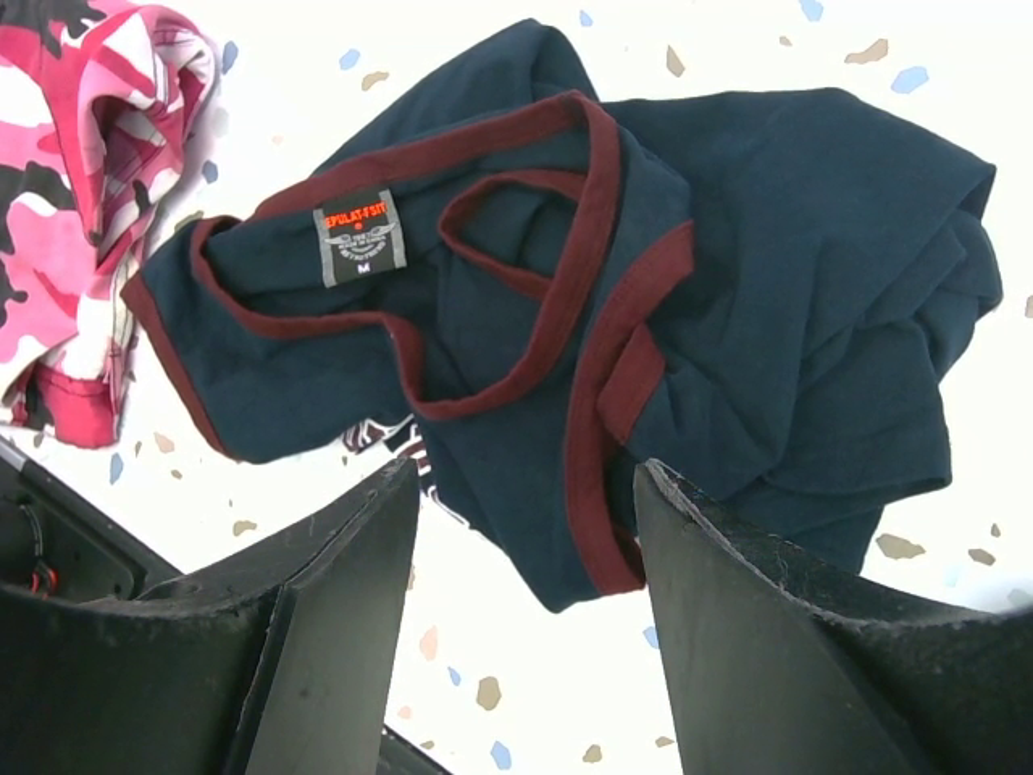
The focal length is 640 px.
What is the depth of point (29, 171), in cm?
39.6
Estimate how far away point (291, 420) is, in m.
0.302
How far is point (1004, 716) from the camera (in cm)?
3.9
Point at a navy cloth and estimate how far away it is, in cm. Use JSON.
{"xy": [733, 286], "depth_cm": 24.2}
